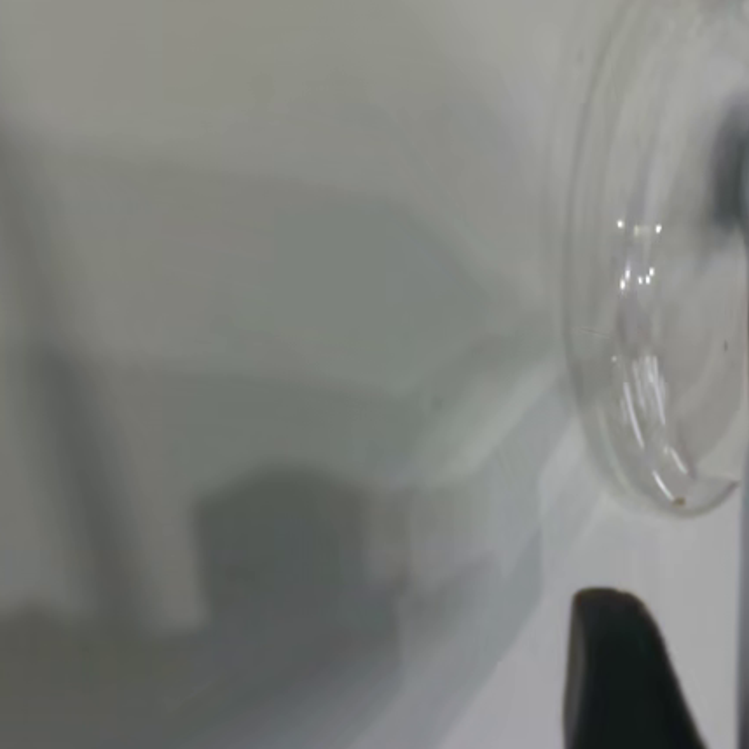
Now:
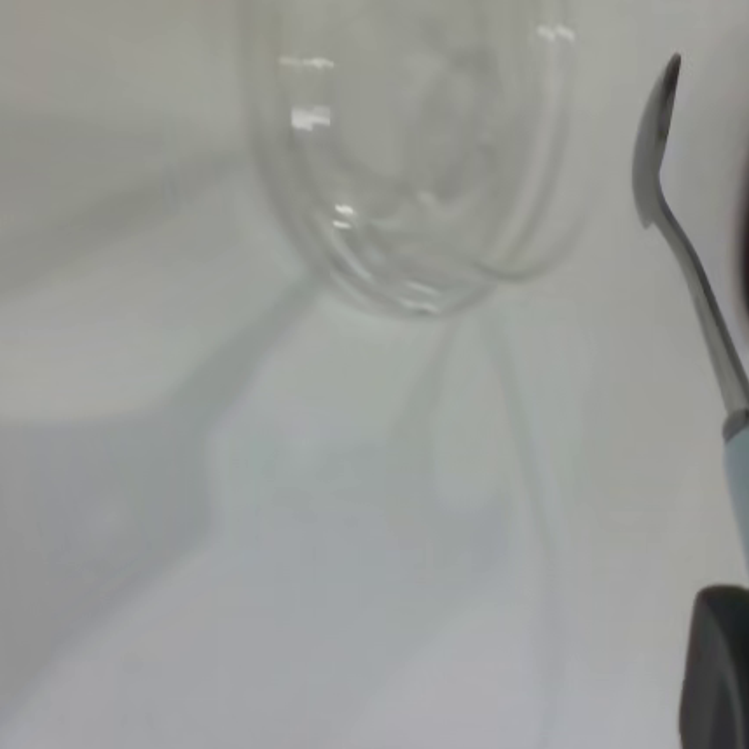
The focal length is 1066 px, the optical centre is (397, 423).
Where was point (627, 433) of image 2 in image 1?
out of view
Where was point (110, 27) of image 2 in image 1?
[489, 112]
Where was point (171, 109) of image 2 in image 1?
[519, 212]
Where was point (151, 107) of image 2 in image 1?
[503, 207]
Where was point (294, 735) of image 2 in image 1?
out of view
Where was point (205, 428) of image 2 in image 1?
[484, 581]
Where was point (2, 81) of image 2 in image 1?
[394, 155]
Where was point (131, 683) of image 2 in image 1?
out of view
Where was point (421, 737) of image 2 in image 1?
out of view
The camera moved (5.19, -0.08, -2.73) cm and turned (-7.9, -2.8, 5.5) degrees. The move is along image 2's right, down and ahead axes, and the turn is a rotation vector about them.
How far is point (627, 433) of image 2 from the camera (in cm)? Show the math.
In image 1: out of view, so can't triangulate
Depth ≈ 30.4 cm
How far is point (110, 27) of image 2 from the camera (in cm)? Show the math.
In image 1: (489, 112)
Lens distortion: small
Without the rotation = (489, 112) rotated by (7.9, 2.8, -5.5) degrees = (509, -68)
Shift in x = 509 − 110 = 399 px
Pixels from centre = 509 − 397 = 112 px
Depth = (focal length × move right − pixels from centre × move ahead) ÷ shift = (1066 × 5.19 − 112 × (-2.73)) ÷ 399 = (5532.54 − (-305.76)) ÷ 399 = 5838.3 ÷ 399 = 14.6 cm
